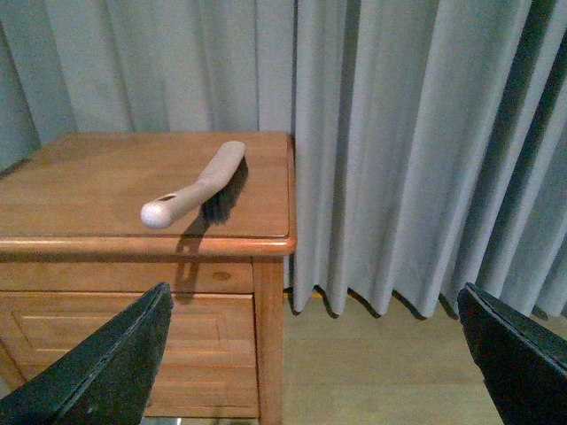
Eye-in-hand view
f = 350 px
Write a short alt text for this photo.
A pale, elongated object rests on a brown wooden desk beside a grey curtain, with dark gripper fingers in the foreground.
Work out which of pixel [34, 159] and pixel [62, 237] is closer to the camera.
Pixel [62, 237]
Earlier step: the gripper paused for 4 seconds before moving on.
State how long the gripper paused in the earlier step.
4 seconds
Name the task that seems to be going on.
Possibly reaching for an object; it's not clear
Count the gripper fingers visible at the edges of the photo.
Two
